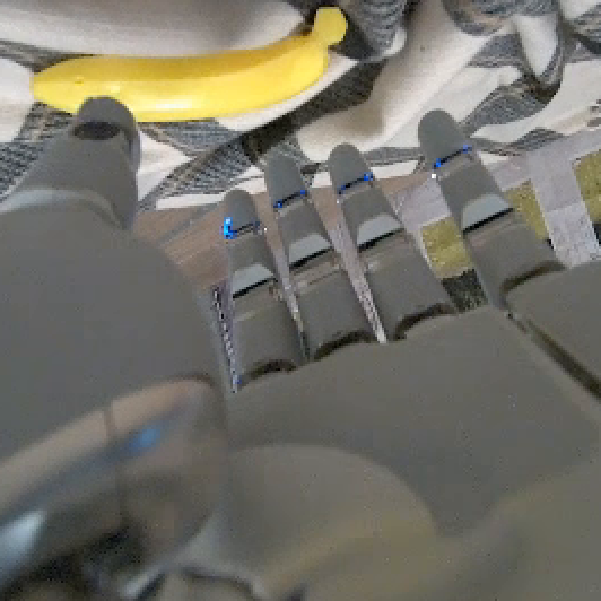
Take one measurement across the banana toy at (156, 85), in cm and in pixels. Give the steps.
Actual size ≈ 15.5 cm
Edge pixels: (54, 107), (326, 51)
Size in the image = √((326 - 54)² + (107 - 51)²) = 278 px
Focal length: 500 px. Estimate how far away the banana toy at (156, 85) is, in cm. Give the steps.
Depth = focal length · actual size / size in the image = 500 · 15.5 / 278 = 27.9 cm
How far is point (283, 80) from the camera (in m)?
0.28
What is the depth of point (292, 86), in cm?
28.2
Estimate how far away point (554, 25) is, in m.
0.31
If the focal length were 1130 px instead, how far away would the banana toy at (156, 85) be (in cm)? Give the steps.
Depth = focal length · actual size / size in the image = 1130 · 15.5 / 278 = 63.0 cm
